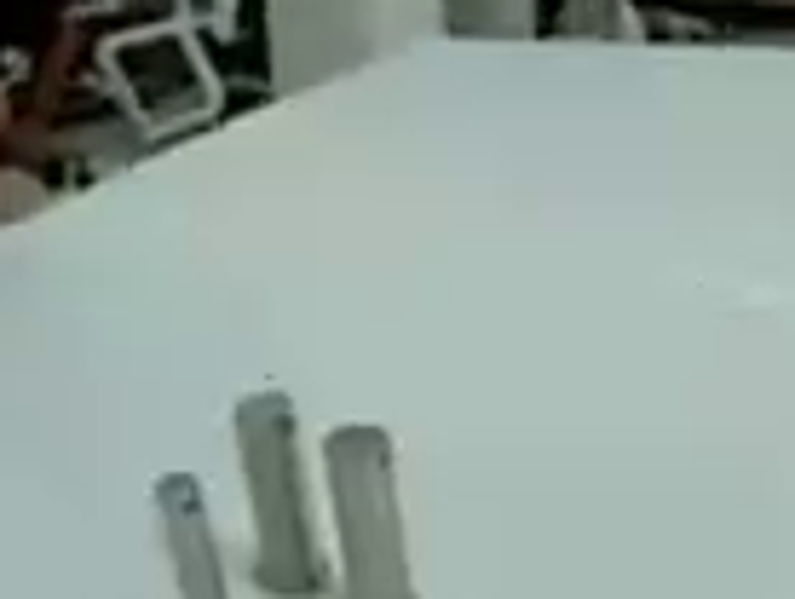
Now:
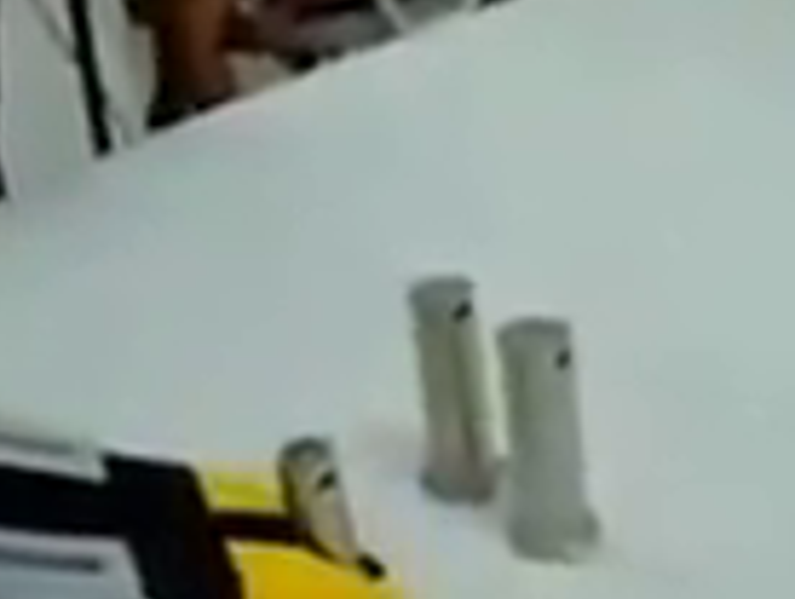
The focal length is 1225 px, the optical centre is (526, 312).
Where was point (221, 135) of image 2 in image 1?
[4, 260]
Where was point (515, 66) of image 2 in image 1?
[287, 175]
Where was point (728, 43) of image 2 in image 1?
[482, 139]
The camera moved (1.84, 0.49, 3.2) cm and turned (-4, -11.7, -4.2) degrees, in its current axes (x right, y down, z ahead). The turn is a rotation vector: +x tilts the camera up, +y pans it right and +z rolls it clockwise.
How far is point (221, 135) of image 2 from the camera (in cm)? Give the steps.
In image 1: (4, 260)
Lens distortion: too large to triangulate
Estimated depth ≈ 71.1 cm
